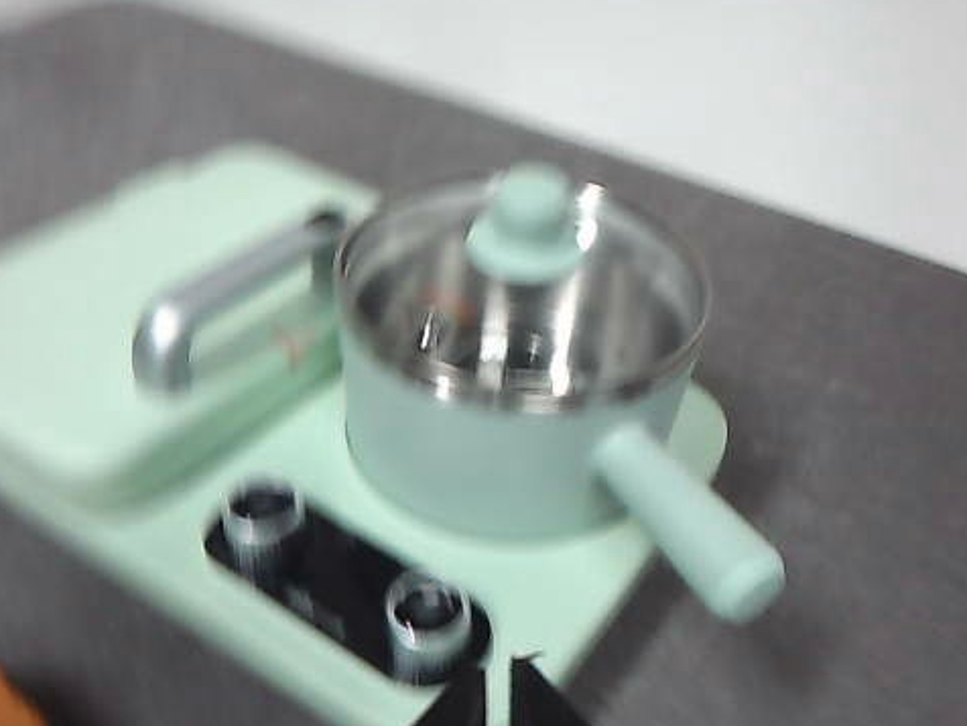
Query: If the photo were cut along a vertical line running between the chrome handle and the lid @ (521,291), which piece would hold the lid, the right or left one? Format: JSON
Result: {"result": "right"}
Query: To push the chrome handle off the farther of the photo's left and right edges, which side of it do I poke, right or left? Format: JSON
Result: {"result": "left"}
